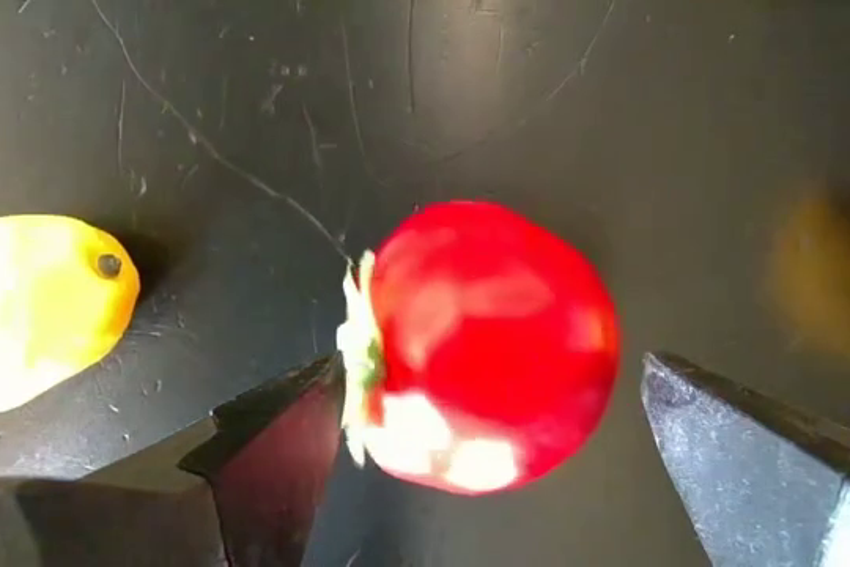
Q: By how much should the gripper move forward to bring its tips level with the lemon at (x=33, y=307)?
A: Around 2 cm.
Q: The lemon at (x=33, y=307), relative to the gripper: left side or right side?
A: Left.
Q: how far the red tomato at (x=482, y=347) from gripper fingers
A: Around 1 cm.
